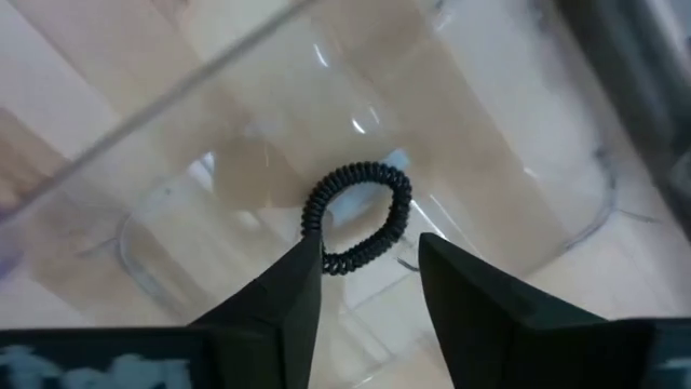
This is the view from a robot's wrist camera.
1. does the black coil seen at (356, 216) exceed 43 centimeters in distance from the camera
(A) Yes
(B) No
B
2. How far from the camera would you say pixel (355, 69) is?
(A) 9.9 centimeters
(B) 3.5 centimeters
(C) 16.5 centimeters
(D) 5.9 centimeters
C
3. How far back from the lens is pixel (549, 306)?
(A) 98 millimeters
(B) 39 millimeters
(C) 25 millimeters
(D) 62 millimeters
D
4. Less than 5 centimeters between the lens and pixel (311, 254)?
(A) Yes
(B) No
B
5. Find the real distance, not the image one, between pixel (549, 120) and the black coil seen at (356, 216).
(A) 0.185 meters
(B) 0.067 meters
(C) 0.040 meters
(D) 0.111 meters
D
